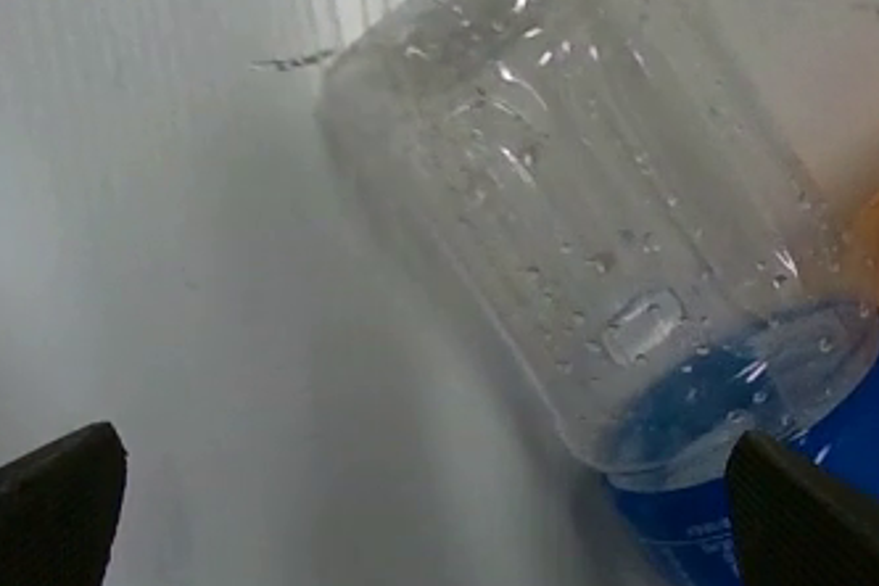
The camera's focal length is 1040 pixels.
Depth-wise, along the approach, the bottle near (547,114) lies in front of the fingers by 88 mm.
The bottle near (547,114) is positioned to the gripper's right.
